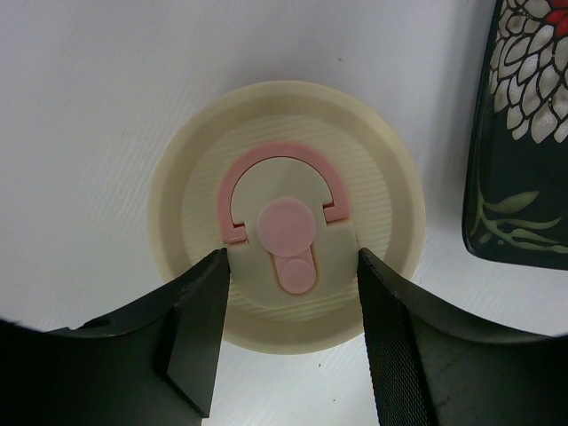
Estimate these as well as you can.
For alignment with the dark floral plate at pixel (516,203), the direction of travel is right.
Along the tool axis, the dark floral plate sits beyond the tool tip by 2 in.
